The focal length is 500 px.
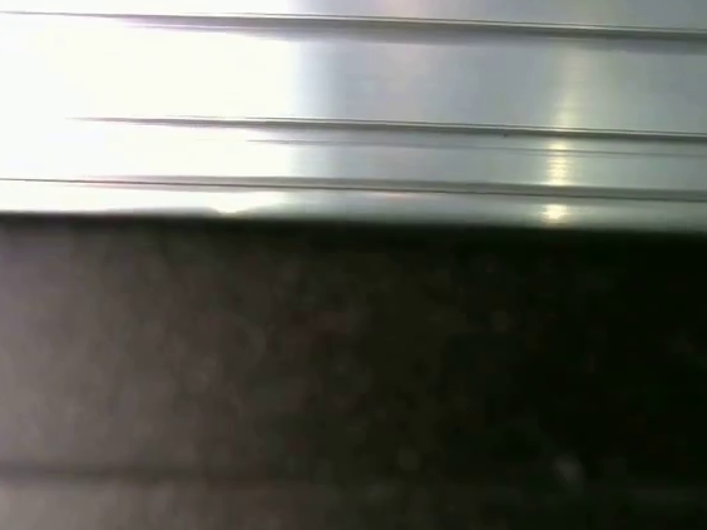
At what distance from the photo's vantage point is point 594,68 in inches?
7.20

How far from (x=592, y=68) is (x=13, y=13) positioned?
0.716ft

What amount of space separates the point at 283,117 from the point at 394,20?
0.05 m

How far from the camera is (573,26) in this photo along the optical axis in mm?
183

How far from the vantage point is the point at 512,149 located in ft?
0.59

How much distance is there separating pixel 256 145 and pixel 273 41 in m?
0.04

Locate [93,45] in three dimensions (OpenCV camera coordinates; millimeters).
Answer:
(-98, -83, 190)

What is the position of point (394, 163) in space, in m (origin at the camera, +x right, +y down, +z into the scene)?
(0.015, -0.037, 0.183)

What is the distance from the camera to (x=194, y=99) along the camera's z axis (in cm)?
18.8

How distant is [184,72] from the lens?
18.9 cm

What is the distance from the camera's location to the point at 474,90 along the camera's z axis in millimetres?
185

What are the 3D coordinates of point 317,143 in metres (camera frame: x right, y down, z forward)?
(-0.013, -0.045, 0.185)

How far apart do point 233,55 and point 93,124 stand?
0.06 m

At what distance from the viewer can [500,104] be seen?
0.605 ft

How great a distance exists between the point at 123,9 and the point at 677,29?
0.672 ft

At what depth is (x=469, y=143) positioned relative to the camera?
0.18 meters

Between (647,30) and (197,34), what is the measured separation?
0.545ft

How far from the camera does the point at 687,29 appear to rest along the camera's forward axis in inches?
7.06
